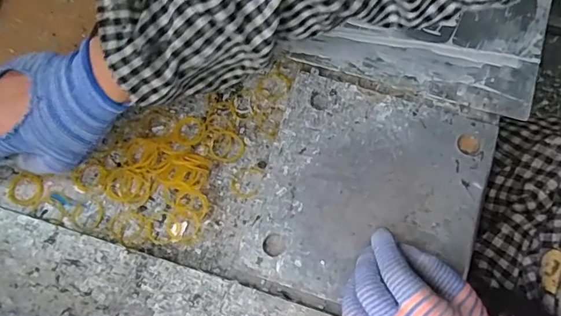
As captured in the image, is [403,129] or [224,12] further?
[403,129]

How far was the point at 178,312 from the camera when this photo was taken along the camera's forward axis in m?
0.378

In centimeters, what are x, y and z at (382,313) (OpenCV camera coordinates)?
(7.5, 11.4, 33.2)

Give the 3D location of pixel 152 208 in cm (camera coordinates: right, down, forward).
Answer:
(-11.6, 4.5, 41.1)

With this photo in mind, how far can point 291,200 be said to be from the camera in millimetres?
405

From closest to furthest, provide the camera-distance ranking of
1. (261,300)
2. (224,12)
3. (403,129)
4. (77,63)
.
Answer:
(224,12)
(77,63)
(261,300)
(403,129)

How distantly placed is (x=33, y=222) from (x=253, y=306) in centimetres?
20.4

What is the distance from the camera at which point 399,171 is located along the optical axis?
0.410 metres

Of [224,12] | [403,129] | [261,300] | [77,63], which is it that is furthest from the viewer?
[403,129]

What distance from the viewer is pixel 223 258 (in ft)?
1.311

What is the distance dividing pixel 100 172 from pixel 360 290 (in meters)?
0.254

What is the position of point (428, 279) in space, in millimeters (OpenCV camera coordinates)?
(115, 94, 353)

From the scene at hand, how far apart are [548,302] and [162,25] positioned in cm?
41.8

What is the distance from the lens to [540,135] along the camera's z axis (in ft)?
1.692

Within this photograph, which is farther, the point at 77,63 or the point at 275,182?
the point at 275,182

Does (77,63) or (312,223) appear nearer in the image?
(77,63)

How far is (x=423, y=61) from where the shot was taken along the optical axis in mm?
438

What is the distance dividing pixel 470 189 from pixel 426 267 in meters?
0.093

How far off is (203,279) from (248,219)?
0.208ft

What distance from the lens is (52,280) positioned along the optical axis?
38.3 cm

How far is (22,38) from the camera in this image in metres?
0.440

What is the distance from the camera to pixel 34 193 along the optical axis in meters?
0.414

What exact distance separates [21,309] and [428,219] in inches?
13.91
